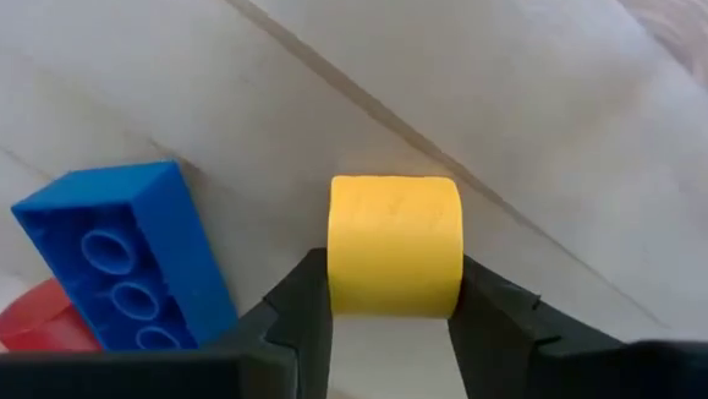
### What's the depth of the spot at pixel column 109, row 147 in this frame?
0.104 meters

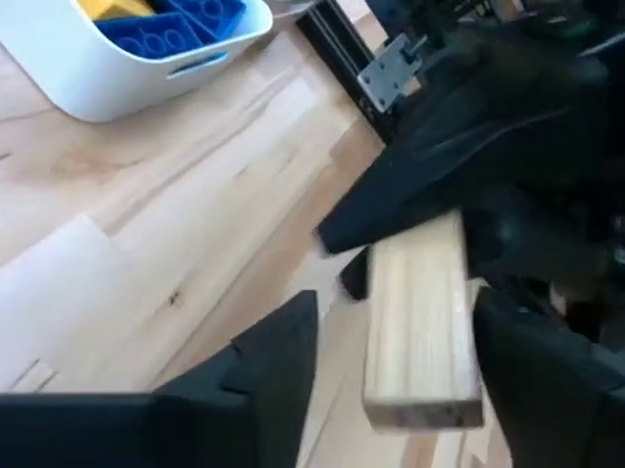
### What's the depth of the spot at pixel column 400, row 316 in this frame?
0.096 meters

